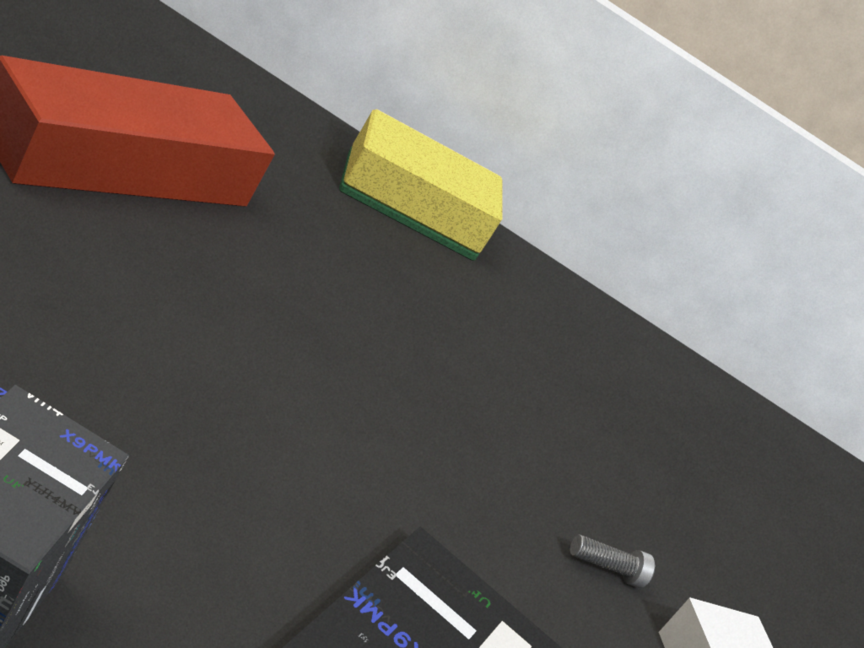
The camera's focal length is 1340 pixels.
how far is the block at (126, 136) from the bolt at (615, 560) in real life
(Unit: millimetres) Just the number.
342

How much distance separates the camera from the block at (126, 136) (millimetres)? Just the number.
714

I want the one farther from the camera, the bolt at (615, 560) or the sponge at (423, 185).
sponge

